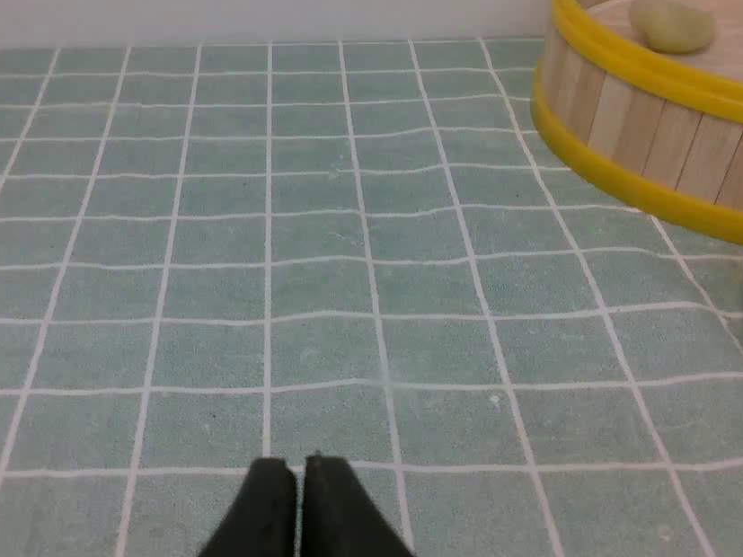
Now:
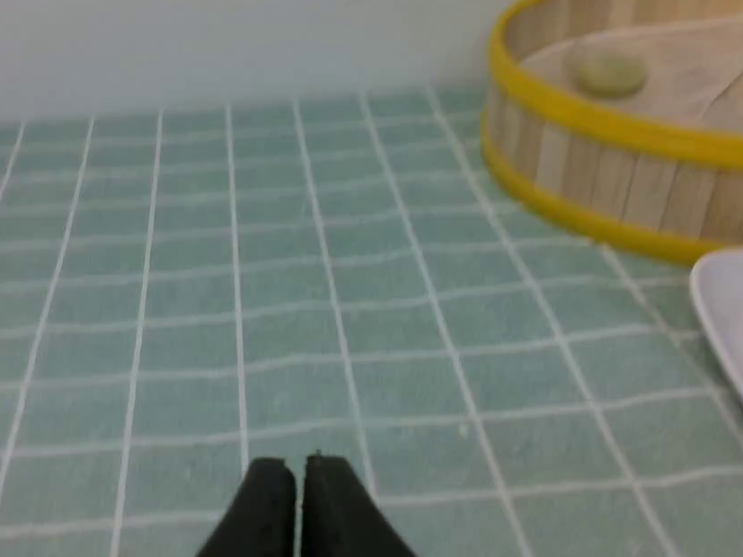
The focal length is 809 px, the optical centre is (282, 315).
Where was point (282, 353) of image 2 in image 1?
[310, 307]
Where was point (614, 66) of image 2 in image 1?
[682, 22]
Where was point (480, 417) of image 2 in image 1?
[513, 387]
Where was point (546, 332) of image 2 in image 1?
[589, 303]
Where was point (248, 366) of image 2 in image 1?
[275, 318]
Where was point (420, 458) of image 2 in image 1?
[447, 426]
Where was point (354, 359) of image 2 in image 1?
[385, 318]
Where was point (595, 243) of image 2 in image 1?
[644, 213]
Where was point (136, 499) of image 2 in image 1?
[152, 449]
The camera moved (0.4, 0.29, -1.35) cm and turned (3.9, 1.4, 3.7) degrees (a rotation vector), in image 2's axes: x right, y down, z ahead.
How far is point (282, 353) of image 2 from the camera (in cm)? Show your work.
Match in image 1: (310, 307)
Lens distortion: small
Without the rotation = (310, 307) rotated by (-3.9, -1.4, -3.7) degrees = (291, 361)
Disparity in x = 291 − 282 = 9 px, too small to triangulate
Depth by eye ≈ 36.4 cm
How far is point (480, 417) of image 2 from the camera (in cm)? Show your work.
Match in image 1: (513, 387)
Lens distortion: small
Without the rotation = (513, 387) rotated by (-3.9, -1.4, -3.7) degrees = (499, 428)
Disparity in x = 499 − 480 = 19 px
Pixels from centre = 499 − 282 = 217 px
Depth = (focal length × move right − pixels from centre × move ahead) ÷ disparity = (809 × 0.4 − 217 × (-1.35)) ÷ 19 = (323.6 − (-292.95)) ÷ 19 = 616.55 ÷ 19 = 32.4 cm
